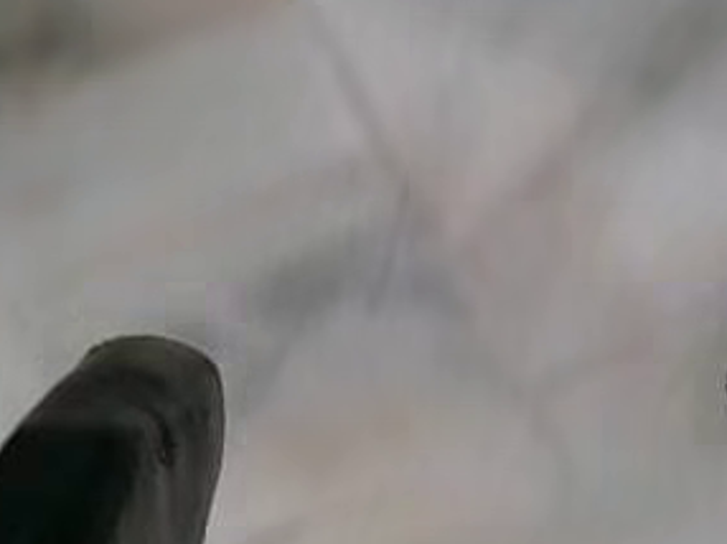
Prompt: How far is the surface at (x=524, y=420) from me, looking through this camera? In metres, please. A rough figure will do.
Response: Roughly 0.65 m from the viewpoint.

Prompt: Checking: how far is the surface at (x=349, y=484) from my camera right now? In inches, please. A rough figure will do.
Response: The depth is 26 in.

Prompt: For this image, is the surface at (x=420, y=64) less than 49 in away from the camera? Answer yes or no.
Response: Yes.

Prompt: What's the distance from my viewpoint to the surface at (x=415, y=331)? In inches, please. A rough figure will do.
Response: Around 26 in.

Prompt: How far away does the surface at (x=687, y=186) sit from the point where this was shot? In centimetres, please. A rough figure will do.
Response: The camera is 62 cm from the surface at (x=687, y=186).

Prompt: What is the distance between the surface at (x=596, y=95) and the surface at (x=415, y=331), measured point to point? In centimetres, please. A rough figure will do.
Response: Close to 18 cm.

